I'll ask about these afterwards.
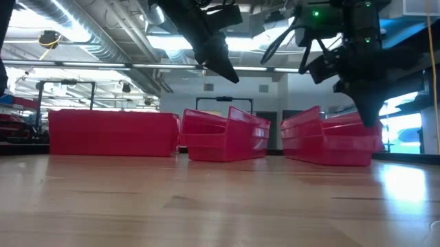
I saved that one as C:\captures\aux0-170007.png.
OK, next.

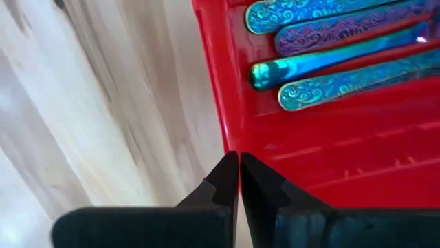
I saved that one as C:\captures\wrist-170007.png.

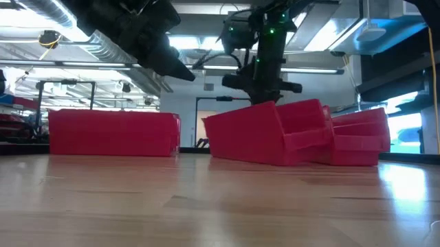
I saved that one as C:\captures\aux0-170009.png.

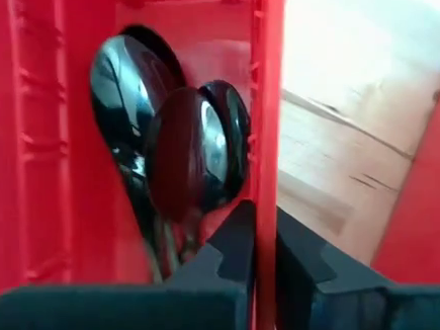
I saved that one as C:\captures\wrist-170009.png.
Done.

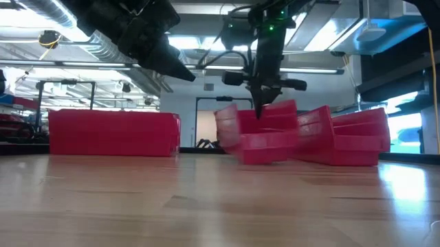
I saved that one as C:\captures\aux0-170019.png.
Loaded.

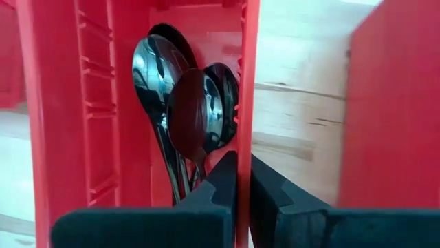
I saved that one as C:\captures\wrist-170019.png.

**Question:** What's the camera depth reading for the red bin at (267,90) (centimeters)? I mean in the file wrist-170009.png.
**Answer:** 8.4

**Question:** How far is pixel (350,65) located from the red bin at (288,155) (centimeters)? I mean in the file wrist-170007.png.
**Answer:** 7.8

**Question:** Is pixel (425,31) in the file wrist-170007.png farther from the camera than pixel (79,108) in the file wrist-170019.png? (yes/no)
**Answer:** yes

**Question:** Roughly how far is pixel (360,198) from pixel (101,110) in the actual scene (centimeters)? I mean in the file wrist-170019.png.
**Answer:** 18.6

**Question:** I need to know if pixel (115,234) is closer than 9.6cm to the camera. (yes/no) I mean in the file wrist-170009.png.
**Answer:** no

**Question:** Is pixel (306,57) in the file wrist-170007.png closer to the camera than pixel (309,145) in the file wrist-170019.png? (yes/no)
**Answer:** yes

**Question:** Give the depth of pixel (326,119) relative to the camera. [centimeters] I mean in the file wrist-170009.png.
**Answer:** 19.5

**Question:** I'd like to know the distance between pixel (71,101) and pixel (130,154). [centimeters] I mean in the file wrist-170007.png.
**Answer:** 6.0

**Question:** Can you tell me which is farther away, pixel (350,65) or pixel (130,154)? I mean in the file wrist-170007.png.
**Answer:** pixel (130,154)

